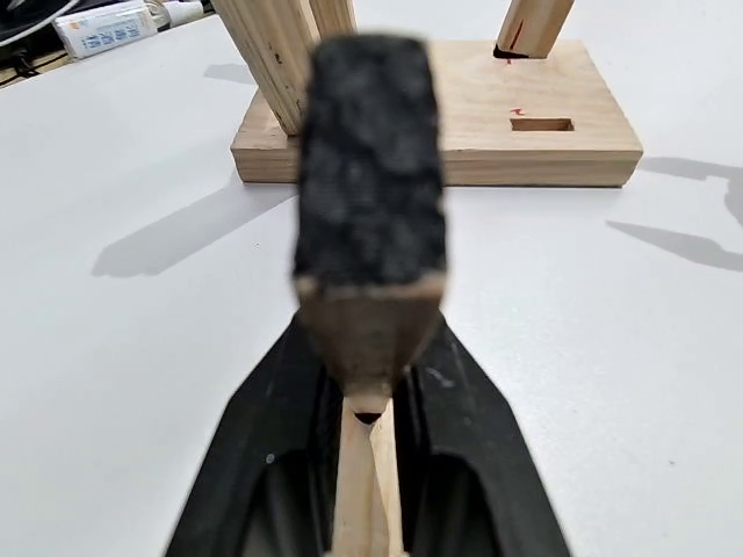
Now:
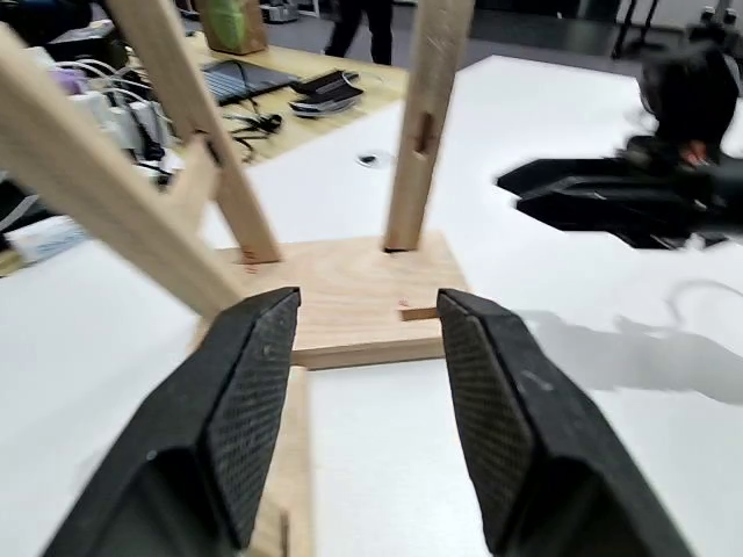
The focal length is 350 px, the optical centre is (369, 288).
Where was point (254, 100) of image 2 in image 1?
out of view
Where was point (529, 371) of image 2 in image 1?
on the gripper
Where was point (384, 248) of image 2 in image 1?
[498, 53]
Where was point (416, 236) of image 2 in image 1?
[547, 30]
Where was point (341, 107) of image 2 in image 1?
out of view
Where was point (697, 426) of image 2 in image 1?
out of view
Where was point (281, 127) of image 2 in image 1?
out of view
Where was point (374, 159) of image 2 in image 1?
out of view
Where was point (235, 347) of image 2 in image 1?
on the gripper
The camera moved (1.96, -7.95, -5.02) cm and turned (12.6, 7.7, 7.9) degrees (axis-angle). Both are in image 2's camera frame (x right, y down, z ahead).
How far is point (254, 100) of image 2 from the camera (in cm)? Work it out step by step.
Same point in image 1: out of view, so can't triangulate
Depth by eye ≈ 77.0 cm
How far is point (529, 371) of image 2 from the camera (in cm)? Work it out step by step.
Same point in image 1: it moves with the camera, so can't triangulate
Depth by eye ≈ 6.0 cm
